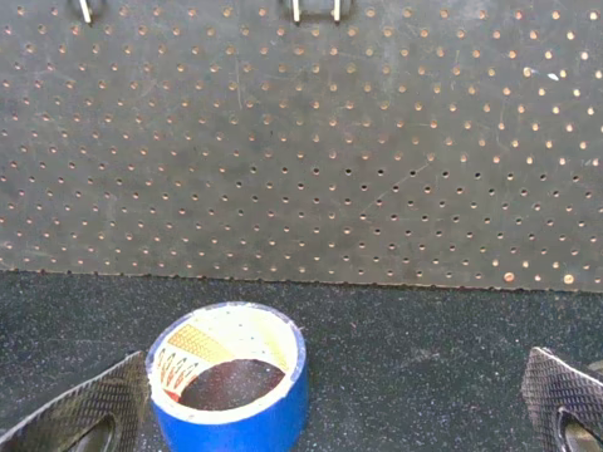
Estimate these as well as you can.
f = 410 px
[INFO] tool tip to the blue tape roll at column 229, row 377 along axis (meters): 0.122
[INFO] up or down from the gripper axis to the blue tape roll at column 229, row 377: down
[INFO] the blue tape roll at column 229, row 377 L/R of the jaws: left
